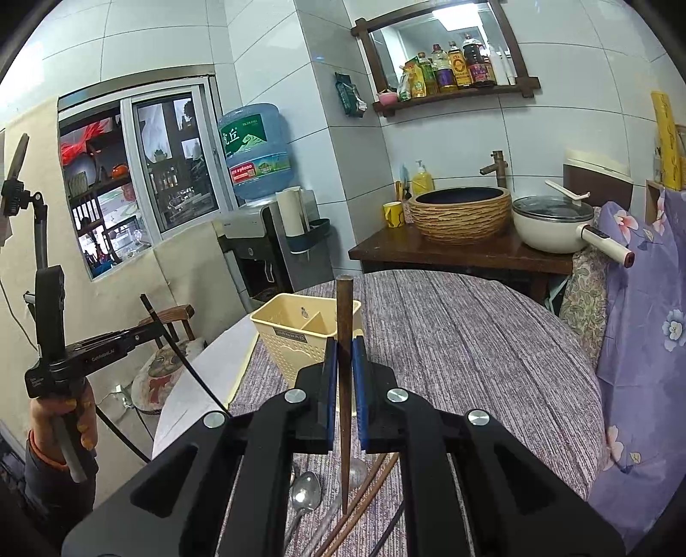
For the spot at column 461, row 388 versus the brown wooden chopstick at pixel column 344, row 326, the deeper object is the spot at column 461, row 388.
From the camera's viewpoint, the farther of the spot at column 420, row 133 and the metal spoon at pixel column 305, row 493 is the spot at column 420, row 133.
Comparing the spot at column 423, row 361 with the spot at column 430, row 81, the object at greater depth is the spot at column 430, row 81.
Looking at the spot at column 318, row 76 and the spot at column 223, row 264, the camera sits closer to the spot at column 318, row 76.
Seen from the camera, the spot at column 148, row 345 lies at a depth of 81 centimetres.
